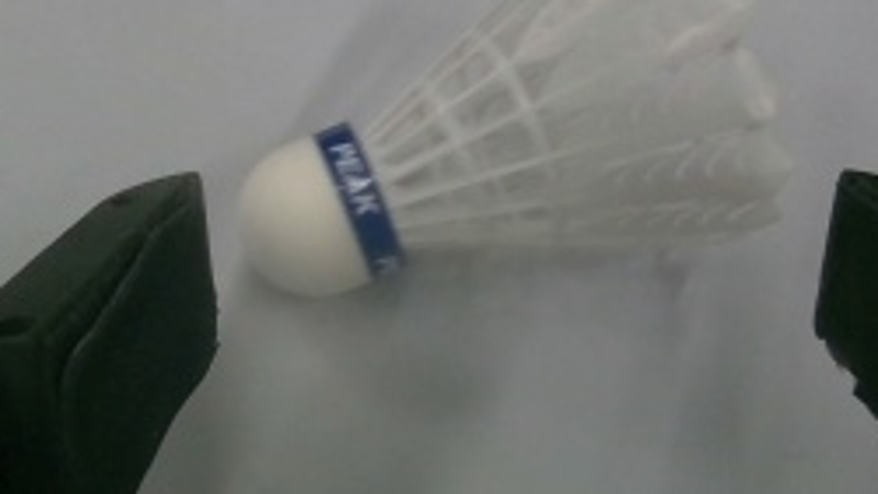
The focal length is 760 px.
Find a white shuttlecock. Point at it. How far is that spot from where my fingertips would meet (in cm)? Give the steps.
Where the fingertips would meet: pixel (502, 215), depth ~ 11.4 cm
White shuttlecock: pixel (575, 138), depth ~ 11.2 cm
Ahead = object depth - fingertip depth = 11.2 - 11.4 = -0.2 cm
Right of the fingertips ~ 1.1 cm
Down from the fingertips ~ -1.1 cm
Total distance = sqrt(ahead**2 + right**2 + down**2) = sqrt((-0.2)**2 + 1.1**2 + (-1.1)**2) = 1.6 cm
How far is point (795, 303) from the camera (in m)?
0.157
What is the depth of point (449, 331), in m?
0.135
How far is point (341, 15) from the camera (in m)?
0.163
